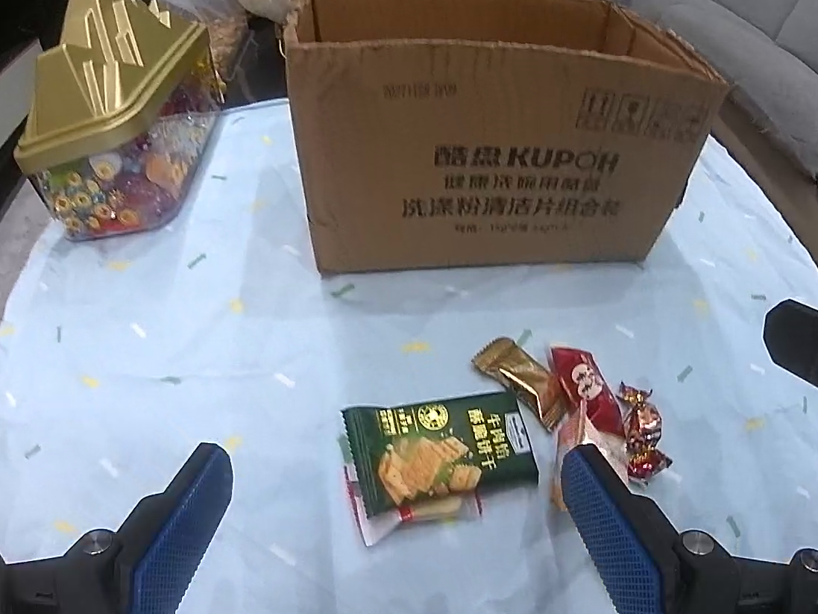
Query: If someone claimed the green cracker pack is larger than the cardboard box @ column 470, row 121, would they be in error?
Result: Yes
Query: If a label said the cardboard box @ column 470, row 121 is longer than the green cracker pack, would the label be inaccurate?
Result: No
